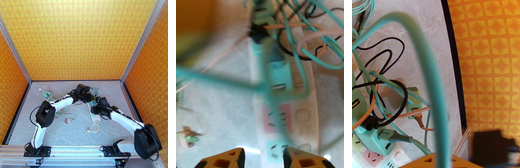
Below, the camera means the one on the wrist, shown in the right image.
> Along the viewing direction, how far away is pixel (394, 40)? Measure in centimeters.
23.0 cm.
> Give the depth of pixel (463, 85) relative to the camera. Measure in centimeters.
55.1 cm.
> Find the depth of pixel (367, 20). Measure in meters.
0.171 m.
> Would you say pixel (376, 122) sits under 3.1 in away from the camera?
No.
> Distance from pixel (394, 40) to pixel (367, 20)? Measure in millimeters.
71 mm.
